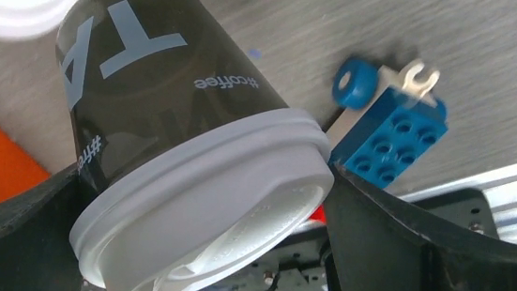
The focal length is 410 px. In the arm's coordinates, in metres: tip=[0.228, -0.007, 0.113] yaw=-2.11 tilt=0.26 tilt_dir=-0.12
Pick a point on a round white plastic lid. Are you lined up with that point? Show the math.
Round white plastic lid: pixel (205, 206)
Where the gripper would land: (211, 166)
Gap right in the picture ≈ 0.004 m
Gap up in the picture ≈ 0.033 m (measured parallel to the ground, though from here the point appears below the landing spot)
Picture right, in the arm's axes = (cos(yaw), sin(yaw)) = (cos(-2.11), sin(-2.11)) = (-0.513, -0.858)
Picture up, in the arm's axes = (-sin(yaw), cos(yaw)) = (0.858, -0.513)
Move = gap right × picture right + gap up × picture up = 0.004 × (-0.513, -0.858) + 0.033 × (0.858, -0.513) = (0.026, -0.020) m
Target = tip + move = (0.228, -0.007) + (0.026, -0.020) = (0.254, -0.027) m
Distance to move = √(0.026² + (-0.020)²) = 0.033 m
Lined up (within 0.02 m)? 0.033 ≥ 0.02, so no
